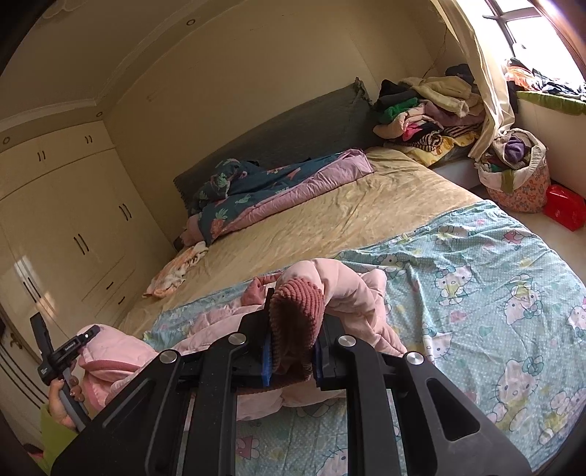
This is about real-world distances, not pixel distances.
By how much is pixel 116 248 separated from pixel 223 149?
165.1 centimetres

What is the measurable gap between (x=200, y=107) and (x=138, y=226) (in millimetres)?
1649

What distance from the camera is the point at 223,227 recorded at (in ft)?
4.781

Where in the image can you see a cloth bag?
(516, 175)

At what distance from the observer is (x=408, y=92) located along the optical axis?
1.260 meters

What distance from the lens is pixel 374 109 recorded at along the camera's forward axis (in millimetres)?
1652

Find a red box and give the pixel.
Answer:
[564, 205]

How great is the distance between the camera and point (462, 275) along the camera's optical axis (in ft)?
1.228

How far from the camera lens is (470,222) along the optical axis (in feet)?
1.560

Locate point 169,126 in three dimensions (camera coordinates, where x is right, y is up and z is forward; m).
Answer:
(-1.425, 1.324, 2.096)

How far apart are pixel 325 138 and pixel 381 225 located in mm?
1408

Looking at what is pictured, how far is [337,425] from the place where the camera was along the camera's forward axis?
255mm

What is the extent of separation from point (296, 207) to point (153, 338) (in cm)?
102.6

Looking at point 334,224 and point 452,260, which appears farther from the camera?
point 334,224

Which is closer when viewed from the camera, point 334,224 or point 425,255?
point 425,255

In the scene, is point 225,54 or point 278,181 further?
point 225,54

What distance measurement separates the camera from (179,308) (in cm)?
86.3

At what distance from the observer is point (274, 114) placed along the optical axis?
1.989 meters

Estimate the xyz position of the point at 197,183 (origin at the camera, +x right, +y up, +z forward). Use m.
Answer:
(-0.972, 0.592, 2.150)
